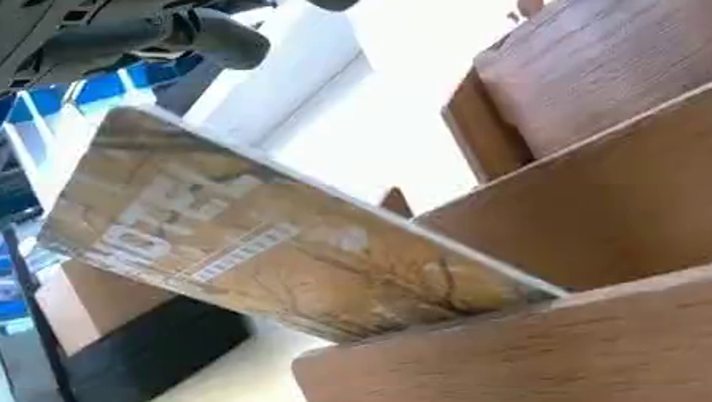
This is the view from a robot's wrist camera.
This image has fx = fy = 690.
Let me know the depth of the point seen at (x=261, y=243). Report lengths in centimeters. No need to be exact. Tell me briefly. Answer: About 8 centimetres from the camera.
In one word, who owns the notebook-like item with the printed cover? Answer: Unknown
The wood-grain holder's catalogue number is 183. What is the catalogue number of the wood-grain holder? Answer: 183
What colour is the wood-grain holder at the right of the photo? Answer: Brown
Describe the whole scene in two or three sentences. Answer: A thin, notebook-like item with a brown patterned cover and pale lettering leans at an angle in a wood-grain holder. Part of a dark device shows at the top left, with blue and white objects behind it. The background is bright and partly washed out, and the view is tilted.
